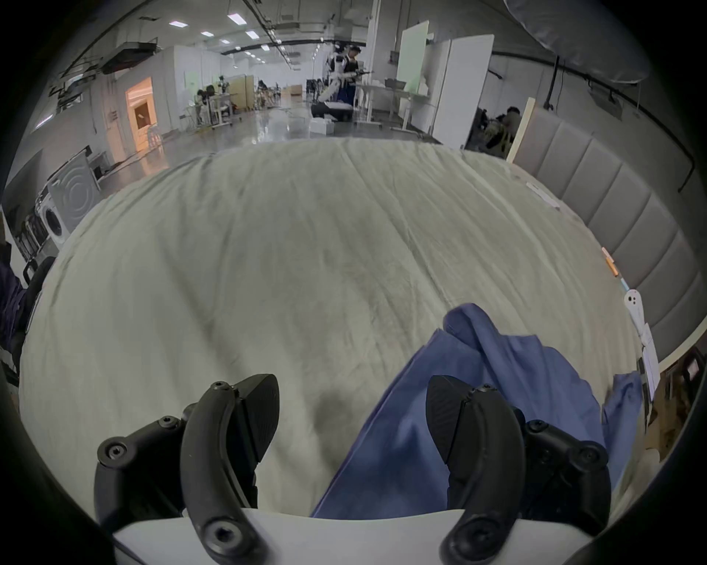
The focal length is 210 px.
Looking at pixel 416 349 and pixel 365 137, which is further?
pixel 365 137

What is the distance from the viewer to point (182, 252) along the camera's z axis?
21.7cm

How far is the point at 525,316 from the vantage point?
7.95 inches

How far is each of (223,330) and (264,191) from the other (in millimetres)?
248

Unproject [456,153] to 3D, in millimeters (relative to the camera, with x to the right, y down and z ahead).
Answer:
(369, -465, 600)

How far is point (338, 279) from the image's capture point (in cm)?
21.1

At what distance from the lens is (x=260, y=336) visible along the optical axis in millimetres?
166

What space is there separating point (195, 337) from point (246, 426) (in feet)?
0.447

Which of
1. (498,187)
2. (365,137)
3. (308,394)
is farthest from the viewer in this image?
(365,137)

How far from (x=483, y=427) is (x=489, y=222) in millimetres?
370

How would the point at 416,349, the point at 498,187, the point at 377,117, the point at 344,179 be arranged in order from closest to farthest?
the point at 416,349 → the point at 344,179 → the point at 498,187 → the point at 377,117

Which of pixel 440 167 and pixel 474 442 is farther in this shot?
pixel 440 167

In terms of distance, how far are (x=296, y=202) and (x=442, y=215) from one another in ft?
0.748

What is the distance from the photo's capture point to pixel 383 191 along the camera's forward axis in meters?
0.334

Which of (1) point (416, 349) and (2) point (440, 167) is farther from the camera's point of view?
(2) point (440, 167)

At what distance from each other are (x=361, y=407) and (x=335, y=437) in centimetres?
3.0

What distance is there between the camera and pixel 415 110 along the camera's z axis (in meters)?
2.752

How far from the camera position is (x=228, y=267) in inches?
8.14

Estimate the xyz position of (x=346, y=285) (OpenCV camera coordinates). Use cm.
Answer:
(-0.7, 0.2, 20.6)

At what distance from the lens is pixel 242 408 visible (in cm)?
6.8

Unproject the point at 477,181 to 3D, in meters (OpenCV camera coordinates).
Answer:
(0.321, -0.266, 0.443)

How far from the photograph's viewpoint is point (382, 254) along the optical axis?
237 millimetres

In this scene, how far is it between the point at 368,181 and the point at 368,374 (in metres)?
0.328
